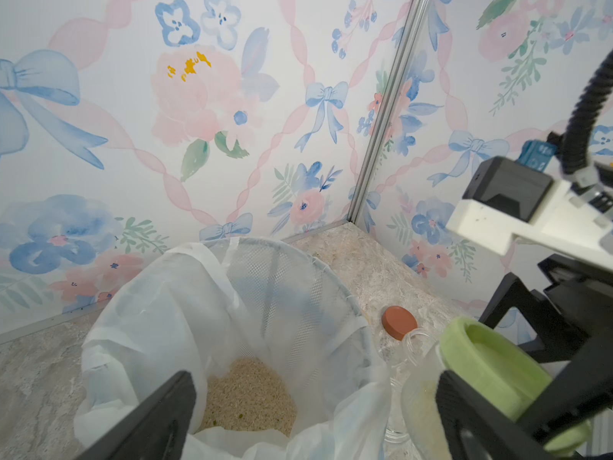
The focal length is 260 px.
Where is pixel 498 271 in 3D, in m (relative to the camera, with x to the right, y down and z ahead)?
(0.514, 0.105, 0.663)

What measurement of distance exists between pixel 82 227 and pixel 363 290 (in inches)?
23.77

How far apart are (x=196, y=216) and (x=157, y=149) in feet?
0.518

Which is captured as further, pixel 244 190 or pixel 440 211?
pixel 440 211

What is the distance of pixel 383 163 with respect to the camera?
2.848ft

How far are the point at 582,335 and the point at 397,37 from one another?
0.787 metres

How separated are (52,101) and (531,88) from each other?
33.99 inches

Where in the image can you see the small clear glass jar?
(419, 398)

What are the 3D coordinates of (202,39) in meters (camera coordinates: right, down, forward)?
(-0.172, -0.296, 0.439)

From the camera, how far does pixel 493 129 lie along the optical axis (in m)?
0.609

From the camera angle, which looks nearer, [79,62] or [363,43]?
[79,62]

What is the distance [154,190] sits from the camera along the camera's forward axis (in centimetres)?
51.2

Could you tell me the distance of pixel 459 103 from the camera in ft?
2.149

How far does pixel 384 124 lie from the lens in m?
0.814

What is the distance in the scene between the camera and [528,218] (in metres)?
0.128

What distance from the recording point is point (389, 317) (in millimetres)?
597

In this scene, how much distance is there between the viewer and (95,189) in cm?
45.2

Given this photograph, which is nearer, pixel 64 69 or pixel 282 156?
pixel 64 69
